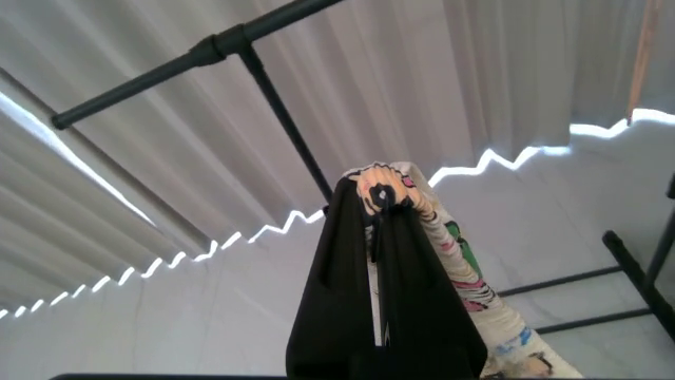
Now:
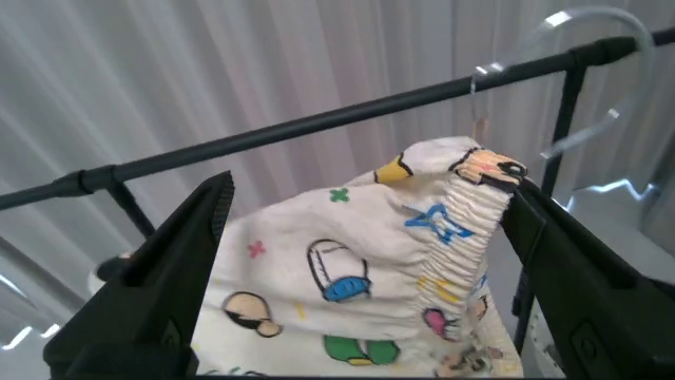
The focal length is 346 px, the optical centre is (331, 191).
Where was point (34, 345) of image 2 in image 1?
[168, 269]
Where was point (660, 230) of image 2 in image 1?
out of view
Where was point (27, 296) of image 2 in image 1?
[157, 225]
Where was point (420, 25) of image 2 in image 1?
out of view
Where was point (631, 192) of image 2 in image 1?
out of view
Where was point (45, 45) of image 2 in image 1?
out of view
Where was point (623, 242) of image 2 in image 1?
out of view
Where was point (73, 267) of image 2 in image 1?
[188, 197]
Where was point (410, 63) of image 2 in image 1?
out of view
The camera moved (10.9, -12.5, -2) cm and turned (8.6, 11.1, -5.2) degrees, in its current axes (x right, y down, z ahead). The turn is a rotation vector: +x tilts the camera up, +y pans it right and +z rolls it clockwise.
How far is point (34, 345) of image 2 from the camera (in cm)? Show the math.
Match in image 1: (168, 269)
Lens distortion: small
With the camera's turn undone = (168, 269) rotated by (-8.6, -11.1, 5.2) degrees = (55, 319)
Shift in y = 319 − 345 = -26 px
Pixels from centre = 319 − 191 = 128 px
Depth = (focal length × move down − pixels from centre × move ahead) / shift = (346 × (-12.5) − 128 × (-2)) / (-26) = (-4325 − (-256)) / (-26) = -4069 / (-26) = 156.5 cm
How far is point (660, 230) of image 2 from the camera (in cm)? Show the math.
Match in image 1: out of view, so can't triangulate
Estimated depth ≈ 138.7 cm
